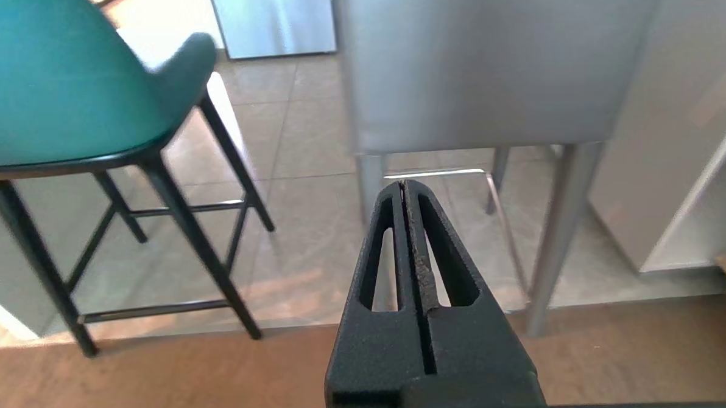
### What distance is the surface at (x=479, y=34) from the camera at? A rough figure will do. Spell it out.
four hundred sixty-five millimetres

### Could you figure out which of the surface at (x=703, y=278) and the surface at (x=415, y=15) is farther away?
the surface at (x=703, y=278)

### What depth would a depth sensor at the camera report for the surface at (x=35, y=391)? A rough figure will do. Spell it out.
nine hundred fifteen millimetres

### Tell me how far into the scene the surface at (x=589, y=297) sits, measured from the camera. A rough figure will do. Spell it out.
nine hundred eighty-six millimetres

### I want to know how far the surface at (x=321, y=337) is from the camera. A rough figure will do. Spell it out.
nine hundred sixty-five millimetres

### What depth would a depth sensor at the camera report for the surface at (x=516, y=74)? A rough figure will do. Spell it out.
four hundred ninety-eight millimetres

